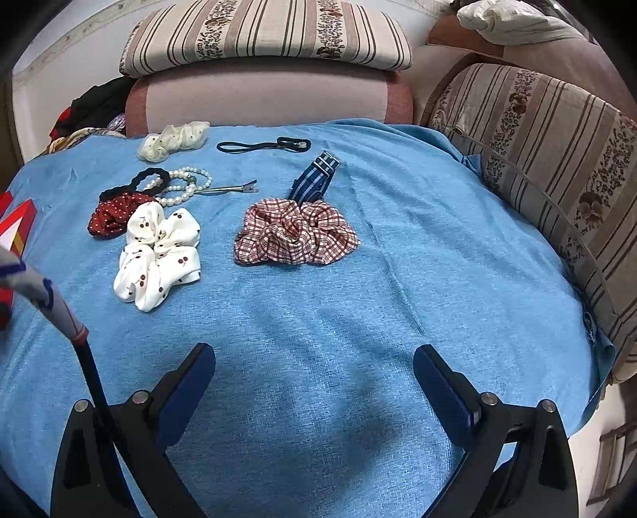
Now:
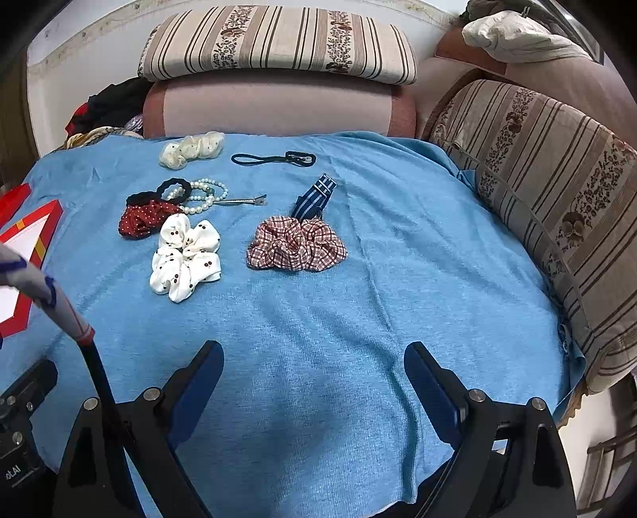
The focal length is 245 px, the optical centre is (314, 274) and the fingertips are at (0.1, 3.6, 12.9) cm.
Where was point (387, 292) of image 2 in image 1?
[412, 286]
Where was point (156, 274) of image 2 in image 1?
[120, 277]
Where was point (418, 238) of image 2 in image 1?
[436, 222]
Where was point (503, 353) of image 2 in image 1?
[541, 350]
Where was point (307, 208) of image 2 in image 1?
[306, 190]
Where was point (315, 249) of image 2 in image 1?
[320, 236]
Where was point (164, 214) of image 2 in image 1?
[136, 206]
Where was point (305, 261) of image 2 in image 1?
[308, 251]
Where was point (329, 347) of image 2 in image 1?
[348, 363]
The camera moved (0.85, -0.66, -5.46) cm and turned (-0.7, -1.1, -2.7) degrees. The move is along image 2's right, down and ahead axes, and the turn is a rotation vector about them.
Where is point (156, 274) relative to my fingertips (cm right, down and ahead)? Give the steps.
In image 1: (120, 277)
Lens distortion: too large to triangulate
Estimated depth: about 19.2 cm
Right of the camera: about -14.6 cm
Down from the camera: about 0.0 cm
Offset = (right, down, depth) - fingertips = (-14.6, 0.0, 19.2) - (0.1, 3.6, 12.9) = (-14.7, -3.6, 6.3) cm
Between the fingers? no
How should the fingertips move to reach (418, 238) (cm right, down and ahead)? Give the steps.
In image 1: (436, 222)
Lens distortion: too large to triangulate
Estimated depth: about 29.5 cm
Right of the camera: about 13.5 cm
Down from the camera: about -4.8 cm
Offset = (right, down, depth) - fingertips = (13.5, -4.8, 29.5) - (0.1, 3.6, 12.9) = (13.4, -8.4, 16.6) cm
Between the fingers? no
